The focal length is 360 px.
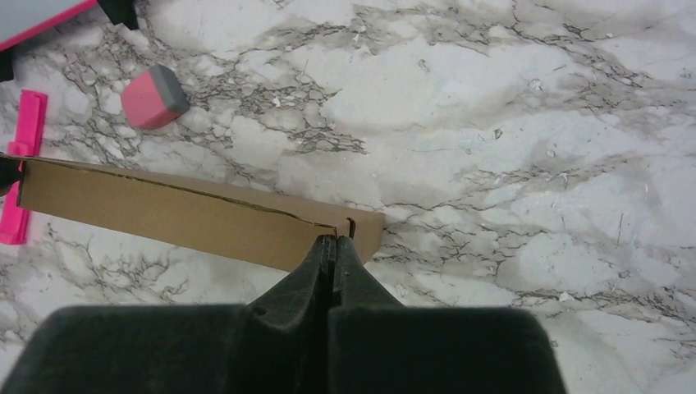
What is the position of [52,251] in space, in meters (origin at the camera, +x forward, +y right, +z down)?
(0.364, -0.307, 0.054)

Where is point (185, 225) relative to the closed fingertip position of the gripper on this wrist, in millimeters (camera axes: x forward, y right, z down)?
(29, -78, -6)

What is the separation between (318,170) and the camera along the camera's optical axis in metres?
0.304

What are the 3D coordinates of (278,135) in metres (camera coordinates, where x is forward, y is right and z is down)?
(0.310, -0.062, -0.055)

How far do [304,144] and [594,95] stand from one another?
226 millimetres

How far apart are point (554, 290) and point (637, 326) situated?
6.0 centimetres

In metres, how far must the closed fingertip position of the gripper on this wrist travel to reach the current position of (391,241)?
0.149

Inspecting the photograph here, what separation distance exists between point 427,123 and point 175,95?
0.720ft

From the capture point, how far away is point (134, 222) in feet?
0.610

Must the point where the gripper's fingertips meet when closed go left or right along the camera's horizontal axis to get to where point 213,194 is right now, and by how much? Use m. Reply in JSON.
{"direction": "left", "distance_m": 0.063}

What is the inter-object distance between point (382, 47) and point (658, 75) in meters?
0.200

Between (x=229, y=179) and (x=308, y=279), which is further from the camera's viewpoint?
(x=229, y=179)

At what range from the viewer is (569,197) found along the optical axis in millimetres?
264

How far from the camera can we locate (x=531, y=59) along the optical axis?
268mm

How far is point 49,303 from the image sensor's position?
0.367 meters

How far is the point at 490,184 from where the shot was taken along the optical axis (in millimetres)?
276

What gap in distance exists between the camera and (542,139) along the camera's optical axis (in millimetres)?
267

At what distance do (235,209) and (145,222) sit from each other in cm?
5.4

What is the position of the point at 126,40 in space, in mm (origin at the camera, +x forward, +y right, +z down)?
(340, -216, -153)

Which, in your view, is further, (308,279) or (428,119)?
(428,119)

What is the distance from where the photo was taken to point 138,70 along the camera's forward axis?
1.111ft

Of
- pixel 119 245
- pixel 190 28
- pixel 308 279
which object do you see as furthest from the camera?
pixel 119 245

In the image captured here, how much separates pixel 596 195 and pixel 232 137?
0.978 ft

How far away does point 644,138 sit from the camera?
25.3 cm

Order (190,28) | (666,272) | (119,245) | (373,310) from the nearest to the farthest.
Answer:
(373,310) → (666,272) → (190,28) → (119,245)

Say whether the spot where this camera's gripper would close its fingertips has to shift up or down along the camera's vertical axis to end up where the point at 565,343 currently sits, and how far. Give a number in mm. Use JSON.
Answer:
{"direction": "down", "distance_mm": 90}
